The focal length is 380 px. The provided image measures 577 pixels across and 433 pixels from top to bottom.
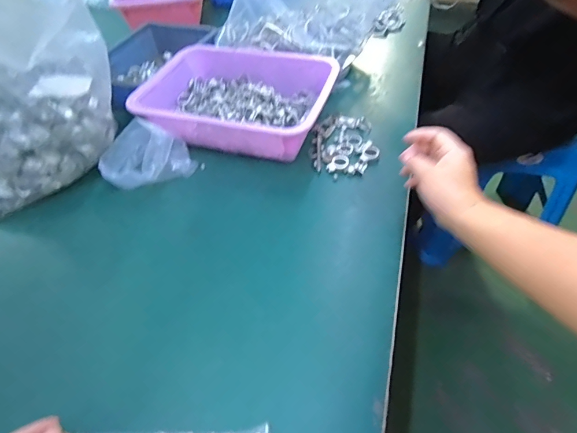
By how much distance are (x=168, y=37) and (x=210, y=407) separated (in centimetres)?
73.2

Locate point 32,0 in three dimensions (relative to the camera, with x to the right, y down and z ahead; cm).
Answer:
(-30.7, -25.9, 45.1)

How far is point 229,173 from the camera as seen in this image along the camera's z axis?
0.597 metres

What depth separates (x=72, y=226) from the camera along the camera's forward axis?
1.727 feet

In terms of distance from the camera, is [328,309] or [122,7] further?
[122,7]

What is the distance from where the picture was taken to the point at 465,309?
3.727ft

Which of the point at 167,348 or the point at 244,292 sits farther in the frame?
the point at 244,292

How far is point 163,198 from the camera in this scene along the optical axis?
57.2 cm

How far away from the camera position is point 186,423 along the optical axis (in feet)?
1.503

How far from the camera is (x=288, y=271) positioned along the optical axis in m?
0.604

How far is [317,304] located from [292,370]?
10.5 cm

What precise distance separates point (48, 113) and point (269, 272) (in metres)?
0.376

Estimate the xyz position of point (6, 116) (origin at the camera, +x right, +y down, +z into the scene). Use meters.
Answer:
(-0.351, -0.124, 0.468)

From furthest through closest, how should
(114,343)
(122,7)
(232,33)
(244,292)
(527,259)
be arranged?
1. (122,7)
2. (232,33)
3. (244,292)
4. (114,343)
5. (527,259)

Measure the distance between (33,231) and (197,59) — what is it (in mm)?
410

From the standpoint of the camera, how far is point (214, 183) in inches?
23.41

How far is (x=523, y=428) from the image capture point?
3.076 ft

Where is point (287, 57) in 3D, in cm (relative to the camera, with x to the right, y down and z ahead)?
(-0.2, -28.0, 66.2)

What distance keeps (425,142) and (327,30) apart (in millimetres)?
351

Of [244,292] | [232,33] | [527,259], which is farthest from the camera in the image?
[232,33]

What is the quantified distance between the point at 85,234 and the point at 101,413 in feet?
0.773

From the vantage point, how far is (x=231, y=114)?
2.034ft
